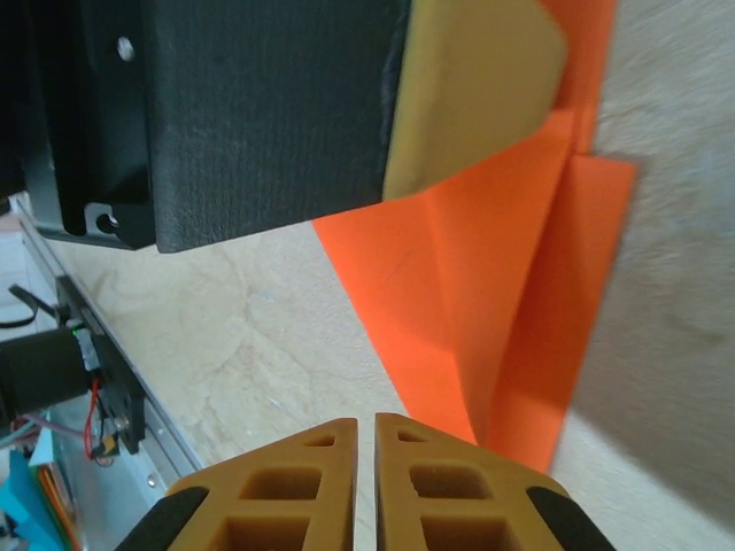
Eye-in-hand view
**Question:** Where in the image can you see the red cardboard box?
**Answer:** no red cardboard box in this image

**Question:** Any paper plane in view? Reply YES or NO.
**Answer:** YES

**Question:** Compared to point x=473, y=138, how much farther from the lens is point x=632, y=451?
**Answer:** 2.3cm

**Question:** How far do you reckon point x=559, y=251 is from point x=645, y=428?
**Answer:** 3.9cm

